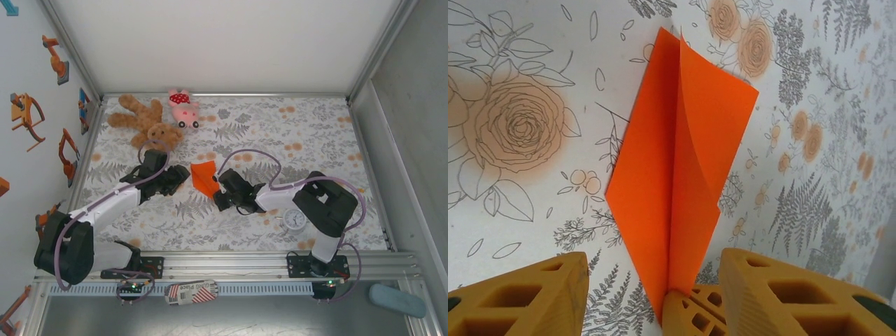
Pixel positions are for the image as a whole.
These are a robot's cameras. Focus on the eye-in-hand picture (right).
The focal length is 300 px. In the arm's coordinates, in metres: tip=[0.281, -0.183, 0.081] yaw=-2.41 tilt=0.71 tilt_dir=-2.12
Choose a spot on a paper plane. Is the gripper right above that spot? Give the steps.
Paper plane: pixel (674, 175)
Where the gripper would land: (559, 197)
Offset right in the image ≈ 0.072 m
Offset up in the image ≈ -0.005 m (measured parallel to the ground, though from here the point appears above the landing spot)
Image right, in the arm's axes = (cos(yaw), sin(yaw)) = (cos(-2.41), sin(-2.41)) = (-0.744, -0.668)
Image up, in the arm's axes = (-sin(yaw), cos(yaw)) = (0.668, -0.744)
Move = offset right × image right + offset up × image up = 0.072 × (-0.744, -0.668) + (-0.005) × (0.668, -0.744) = (-0.057, -0.044) m
Target = tip + move = (0.281, -0.183) + (-0.057, -0.044) = (0.224, -0.227) m
Distance to move = √((-0.057)² + (-0.044)²) = 0.072 m
Lined up (within 0.02 m)? 0.072 ≥ 0.02, so no
